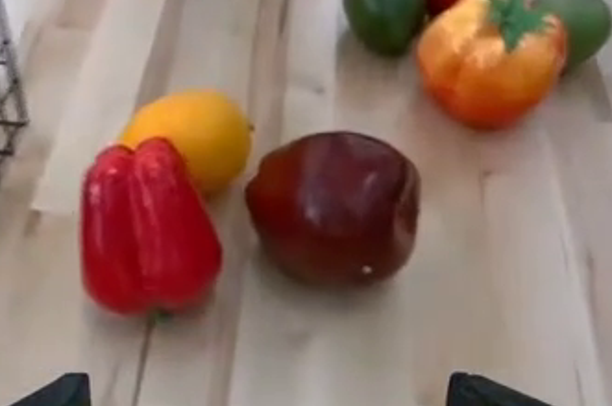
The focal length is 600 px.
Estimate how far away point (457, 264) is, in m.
0.323
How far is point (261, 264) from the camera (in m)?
0.328
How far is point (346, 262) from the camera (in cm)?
28.0
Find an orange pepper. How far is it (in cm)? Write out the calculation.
Position in the image: (494, 41)
Edge pixels: (448, 11), (539, 103)
Size in the image = √((539 - 448)² + (103 - 11)²) = 129 px
True size ≈ 7.5 cm
Distance = focal length · true size / size in the image = 600 · 7.5 / 129 = 34.9 cm
